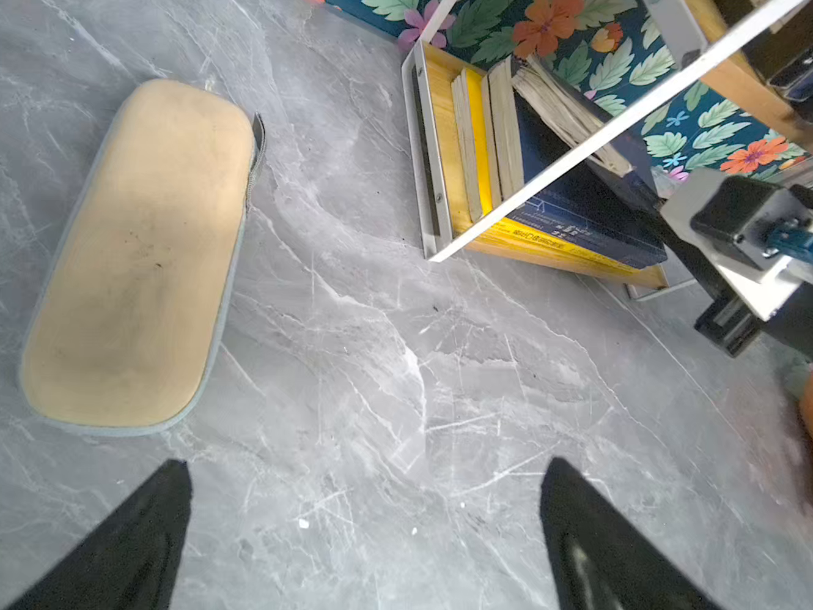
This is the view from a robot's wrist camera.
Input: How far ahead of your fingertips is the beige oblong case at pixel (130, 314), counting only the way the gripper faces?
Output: 8.5 centimeters
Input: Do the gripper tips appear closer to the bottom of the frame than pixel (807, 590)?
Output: No
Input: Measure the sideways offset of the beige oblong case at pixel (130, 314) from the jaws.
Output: Left: 10.0 centimeters
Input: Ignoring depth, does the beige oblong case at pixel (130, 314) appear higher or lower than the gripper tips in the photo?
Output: Higher
